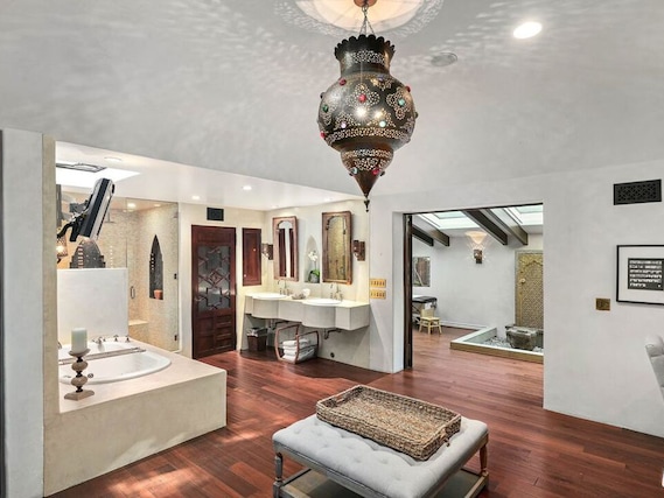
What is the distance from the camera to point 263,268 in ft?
21.9

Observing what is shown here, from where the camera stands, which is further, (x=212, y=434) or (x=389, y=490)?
(x=212, y=434)

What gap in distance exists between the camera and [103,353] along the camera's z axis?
3.87 meters

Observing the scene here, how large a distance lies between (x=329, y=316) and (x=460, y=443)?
2881mm

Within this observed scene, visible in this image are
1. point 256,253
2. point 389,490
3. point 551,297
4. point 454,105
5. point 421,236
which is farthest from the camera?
point 421,236

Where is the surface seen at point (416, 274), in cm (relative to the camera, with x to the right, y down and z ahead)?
(201, 61, 903)

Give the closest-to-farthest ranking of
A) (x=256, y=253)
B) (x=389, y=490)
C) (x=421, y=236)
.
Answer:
1. (x=389, y=490)
2. (x=256, y=253)
3. (x=421, y=236)

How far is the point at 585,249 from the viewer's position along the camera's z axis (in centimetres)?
352

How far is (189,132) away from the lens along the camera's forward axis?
2995 mm

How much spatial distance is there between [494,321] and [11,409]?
754 cm

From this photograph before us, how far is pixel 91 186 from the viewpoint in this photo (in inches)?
174

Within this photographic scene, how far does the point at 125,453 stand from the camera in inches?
115

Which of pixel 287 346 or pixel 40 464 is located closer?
pixel 40 464

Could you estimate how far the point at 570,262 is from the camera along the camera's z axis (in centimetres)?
362

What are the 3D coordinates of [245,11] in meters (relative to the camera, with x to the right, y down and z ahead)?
(-0.44, -1.21, 1.96)

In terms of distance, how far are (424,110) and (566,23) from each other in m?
1.32

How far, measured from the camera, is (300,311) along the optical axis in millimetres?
5320

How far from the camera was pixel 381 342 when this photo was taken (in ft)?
16.7

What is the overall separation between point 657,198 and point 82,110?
14.5 ft

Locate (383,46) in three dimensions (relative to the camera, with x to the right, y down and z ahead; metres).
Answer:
(0.19, -0.73, 1.36)

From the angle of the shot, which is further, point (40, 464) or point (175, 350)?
point (175, 350)

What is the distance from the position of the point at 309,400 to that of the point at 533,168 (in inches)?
131

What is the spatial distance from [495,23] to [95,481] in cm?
389
